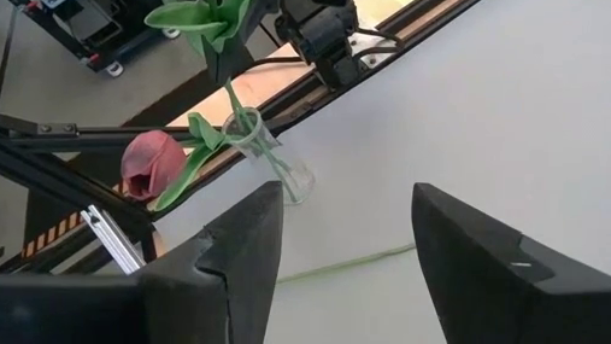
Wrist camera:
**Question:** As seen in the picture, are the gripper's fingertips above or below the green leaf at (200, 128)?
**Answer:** Below

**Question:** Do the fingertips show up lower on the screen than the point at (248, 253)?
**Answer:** No

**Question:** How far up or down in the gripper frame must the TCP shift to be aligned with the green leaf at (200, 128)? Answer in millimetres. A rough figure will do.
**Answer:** Down by 43 mm

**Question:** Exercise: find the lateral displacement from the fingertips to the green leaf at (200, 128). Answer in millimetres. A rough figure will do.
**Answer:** Left by 93 mm

